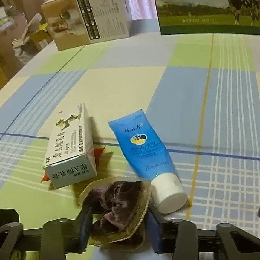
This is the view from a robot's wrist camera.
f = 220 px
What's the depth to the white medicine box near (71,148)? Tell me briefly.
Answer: Depth: 0.19m.
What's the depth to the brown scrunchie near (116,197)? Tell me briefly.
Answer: Depth: 0.16m.
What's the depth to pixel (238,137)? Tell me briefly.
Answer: Depth: 0.23m.
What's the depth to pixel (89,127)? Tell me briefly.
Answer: Depth: 0.24m.
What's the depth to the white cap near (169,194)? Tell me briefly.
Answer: Depth: 0.17m.
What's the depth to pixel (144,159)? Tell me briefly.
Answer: Depth: 0.21m.
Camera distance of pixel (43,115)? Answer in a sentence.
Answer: It's roughly 0.33m from the lens.
